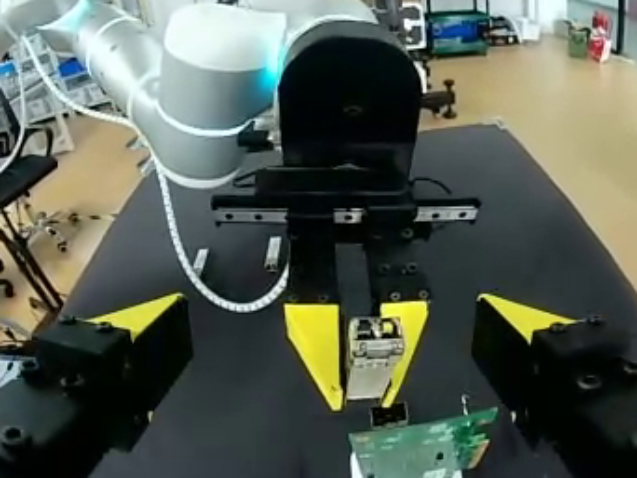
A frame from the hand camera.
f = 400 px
What is the distance between the camera and the point at x=41, y=188?
1. 5.433 metres
2. 2.569 metres
Answer:
2.
camera to the point at x=192, y=318 distance pls
1. 0.215 metres
2. 0.417 metres
Answer:
2.
If I'm looking through this camera, how far away is the point at x=101, y=326?
1. 0.080 metres
2. 0.037 metres
3. 0.169 metres
Answer:
1.
Let me check the distance from the point at x=613, y=123 to the point at x=41, y=188.
1. 8.068 metres
2. 4.143 metres
3. 2.128 metres
Answer:
2.
closer to camera: the point at x=434, y=149 or the point at x=474, y=458?
1. the point at x=474, y=458
2. the point at x=434, y=149
Answer:
1.
depth from camera for the point at x=613, y=123
1. 1.186 metres
2. 1.885 metres
3. 2.994 metres
Answer:
2.
